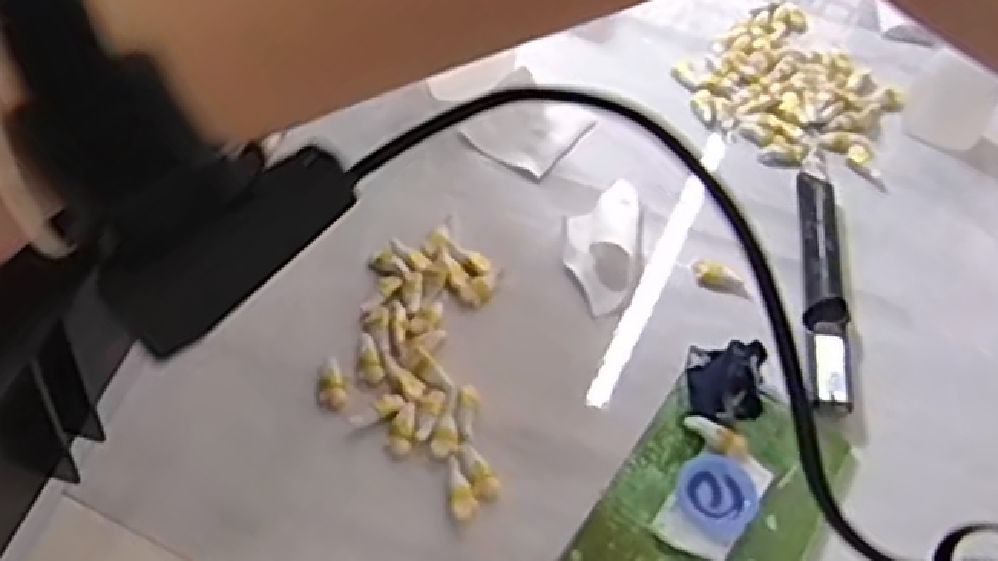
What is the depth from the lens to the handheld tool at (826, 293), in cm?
42.2
